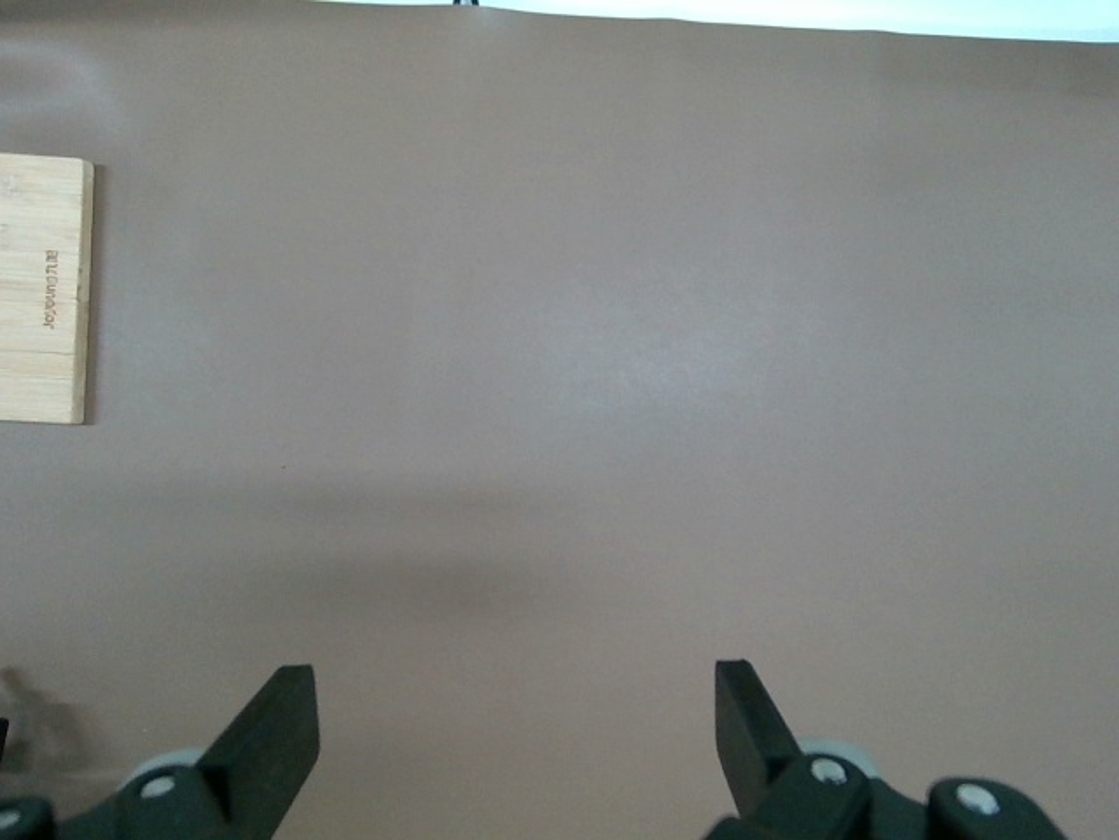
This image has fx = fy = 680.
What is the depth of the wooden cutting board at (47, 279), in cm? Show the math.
True size ~ 23.7 cm
Opposite edges: (47, 158), (47, 422)
Size in the image = 422 - 158 = 264 px
Distance from the camera = focal length * true size / size in the image = 680 * 23.7 / 264 = 61.0 cm
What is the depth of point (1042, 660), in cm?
64.0
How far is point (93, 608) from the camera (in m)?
0.628
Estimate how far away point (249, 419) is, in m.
0.625
